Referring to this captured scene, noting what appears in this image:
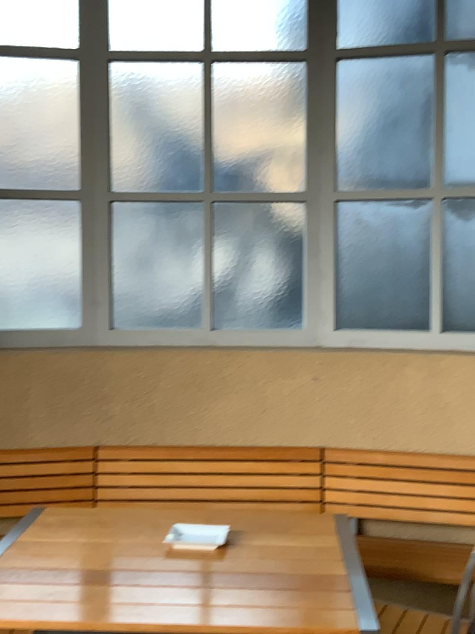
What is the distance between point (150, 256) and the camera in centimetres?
380

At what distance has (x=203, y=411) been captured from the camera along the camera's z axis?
12.1 feet

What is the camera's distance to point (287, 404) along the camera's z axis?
12.0 ft

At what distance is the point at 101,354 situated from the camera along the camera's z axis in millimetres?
3696

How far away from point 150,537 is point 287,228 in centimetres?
176

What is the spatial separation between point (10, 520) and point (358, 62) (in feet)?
9.02

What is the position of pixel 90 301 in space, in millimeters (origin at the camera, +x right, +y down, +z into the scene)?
(-732, -76, 3773)

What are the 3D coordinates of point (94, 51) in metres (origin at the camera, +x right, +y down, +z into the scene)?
(-0.71, -1.31, 3.68)

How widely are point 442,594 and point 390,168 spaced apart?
201 centimetres

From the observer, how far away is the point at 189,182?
3761 millimetres

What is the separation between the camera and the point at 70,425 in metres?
3.65

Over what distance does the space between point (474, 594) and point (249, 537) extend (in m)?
1.43

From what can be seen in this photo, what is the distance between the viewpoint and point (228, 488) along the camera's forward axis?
358 centimetres

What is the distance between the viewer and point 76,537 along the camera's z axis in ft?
8.53

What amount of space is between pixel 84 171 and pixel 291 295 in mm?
1206

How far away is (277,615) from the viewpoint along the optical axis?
80.8 inches

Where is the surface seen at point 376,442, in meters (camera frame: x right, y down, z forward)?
(0.66, 0.59, 3.59)

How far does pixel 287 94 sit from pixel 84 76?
3.34ft
